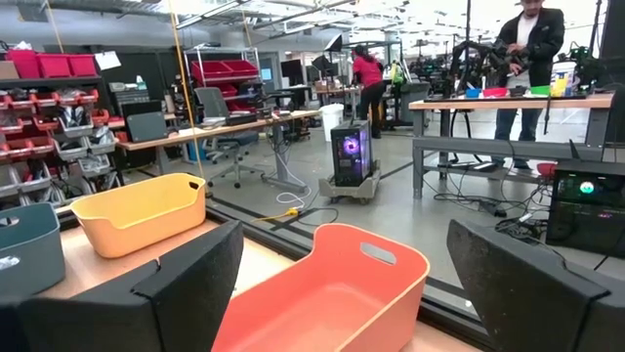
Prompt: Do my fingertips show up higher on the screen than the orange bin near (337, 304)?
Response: yes

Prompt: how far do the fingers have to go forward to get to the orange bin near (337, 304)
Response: 18.4 cm

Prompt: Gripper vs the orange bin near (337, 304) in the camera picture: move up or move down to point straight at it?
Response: down

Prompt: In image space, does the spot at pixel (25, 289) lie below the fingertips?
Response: yes

